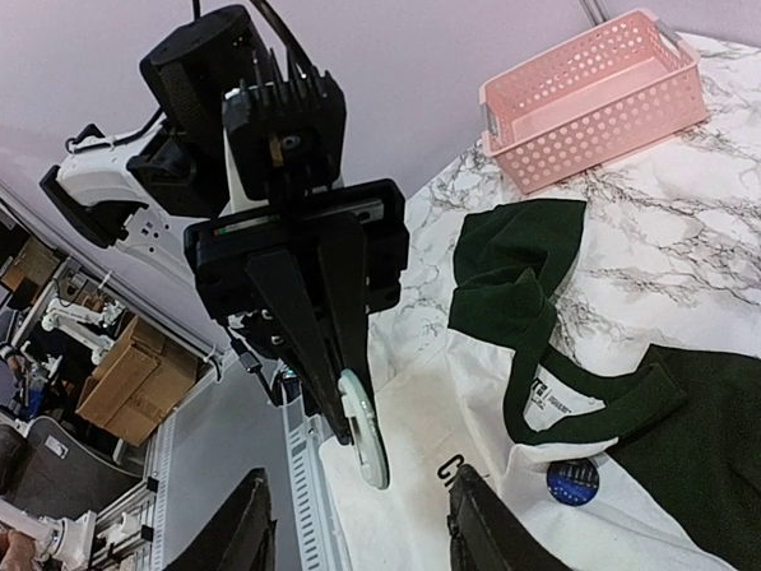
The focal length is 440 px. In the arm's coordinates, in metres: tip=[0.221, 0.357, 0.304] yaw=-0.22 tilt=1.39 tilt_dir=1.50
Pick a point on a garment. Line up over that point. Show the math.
Garment: at (677, 421)
Where the gripper would land: (607, 566)
Gap right in the image ≈ 0.087 m
Gap up in the image ≈ 0.077 m
Image right, in the arm's axes = (cos(yaw), sin(yaw)) = (cos(-0.22), sin(-0.22)) = (0.976, -0.218)
Image up, in the arm's axes = (-sin(yaw), cos(yaw)) = (0.218, 0.976)
Move = gap right × image right + gap up × image up = 0.087 × (0.976, -0.218) + 0.077 × (0.218, 0.976) = (0.102, 0.056) m
Goal = tip + move = (0.221, 0.357) + (0.102, 0.056) = (0.323, 0.413) m
Distance to move = √(0.102² + 0.056²) = 0.116 m
Already lined up (within 0.02 m)? 0.116 ≥ 0.02, so no
